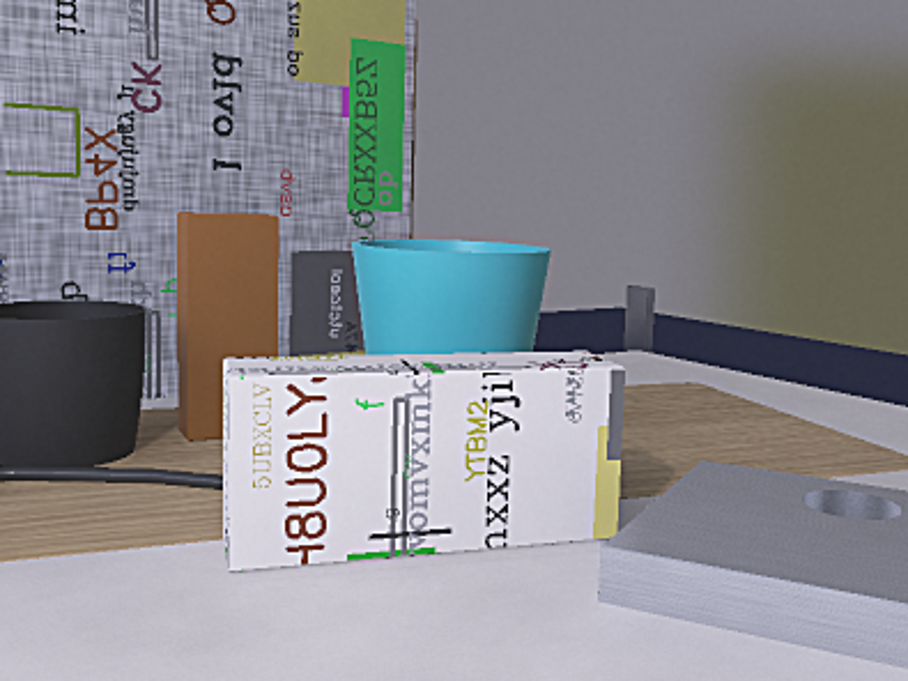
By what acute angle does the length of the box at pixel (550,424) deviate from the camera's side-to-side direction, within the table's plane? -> 15 degrees
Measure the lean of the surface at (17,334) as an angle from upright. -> 1 degree
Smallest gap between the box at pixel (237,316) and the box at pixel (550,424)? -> 12.9 cm
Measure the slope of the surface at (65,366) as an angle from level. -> 87 degrees
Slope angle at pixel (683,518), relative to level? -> 0 degrees
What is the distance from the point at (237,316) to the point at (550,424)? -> 18.8 cm
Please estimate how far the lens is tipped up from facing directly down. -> 81 degrees
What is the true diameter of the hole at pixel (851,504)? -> 3.2 cm
